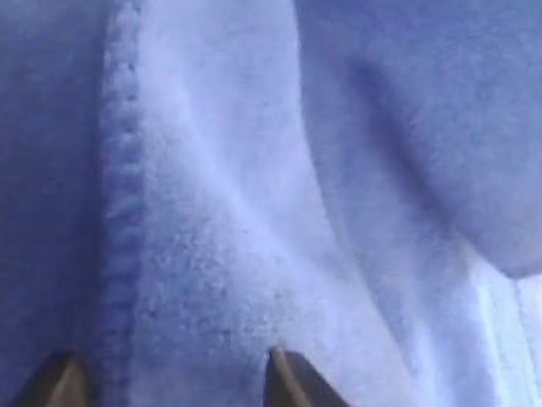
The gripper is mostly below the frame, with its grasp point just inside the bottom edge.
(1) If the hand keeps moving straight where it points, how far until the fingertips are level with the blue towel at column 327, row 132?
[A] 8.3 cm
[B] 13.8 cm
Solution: [A]
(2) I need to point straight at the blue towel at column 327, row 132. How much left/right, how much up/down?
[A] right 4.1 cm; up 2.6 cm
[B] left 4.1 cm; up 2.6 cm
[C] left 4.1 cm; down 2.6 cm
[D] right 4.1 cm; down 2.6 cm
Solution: [A]
